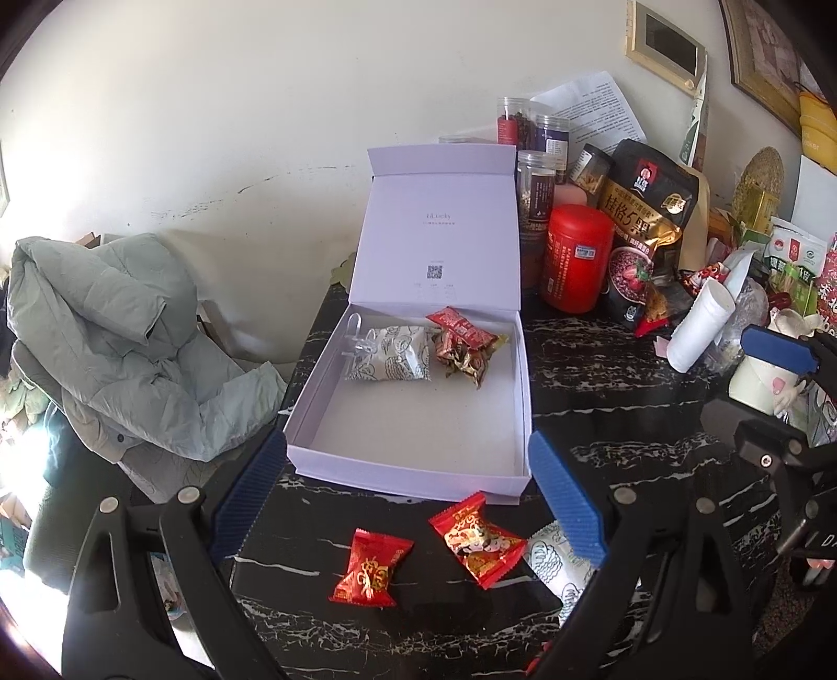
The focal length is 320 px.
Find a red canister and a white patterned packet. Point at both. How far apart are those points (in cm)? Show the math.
Red canister: at (579, 237), depth ≈ 37.9 cm
White patterned packet: at (393, 352), depth ≈ 36.5 cm
Gap across the image ≈ 29.3 cm
Depth gap = 37.9 - 36.5 = 1.4 cm
Straight-line distance = sqrt(gap across the image^2 + depth gap^2) = sqrt(29.3^2 + 1.4^2) = 29.3 cm
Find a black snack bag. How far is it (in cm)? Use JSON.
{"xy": [649, 194], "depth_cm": 33.6}
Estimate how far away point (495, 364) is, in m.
0.392
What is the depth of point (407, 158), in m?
0.441
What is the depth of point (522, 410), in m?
0.302
